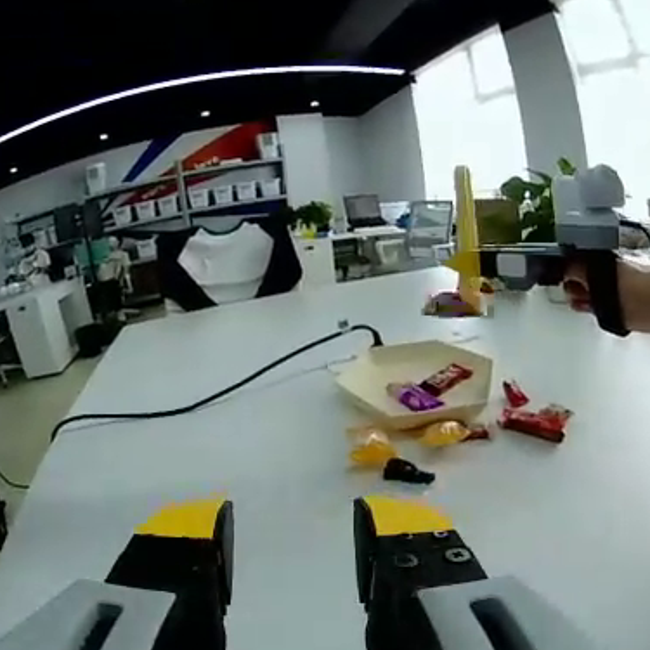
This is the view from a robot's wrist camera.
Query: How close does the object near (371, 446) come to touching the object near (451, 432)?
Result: 3.4 centimeters
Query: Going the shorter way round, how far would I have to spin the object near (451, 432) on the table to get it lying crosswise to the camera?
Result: 18 deg
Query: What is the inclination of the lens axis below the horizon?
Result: 18 deg
